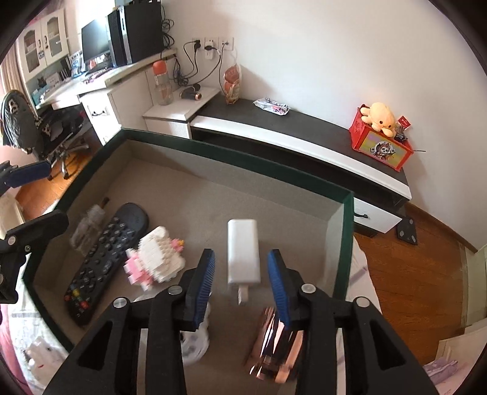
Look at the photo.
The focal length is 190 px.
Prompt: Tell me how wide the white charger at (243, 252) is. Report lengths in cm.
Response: 2.3

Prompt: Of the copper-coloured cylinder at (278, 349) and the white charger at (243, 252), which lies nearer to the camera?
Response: copper-coloured cylinder

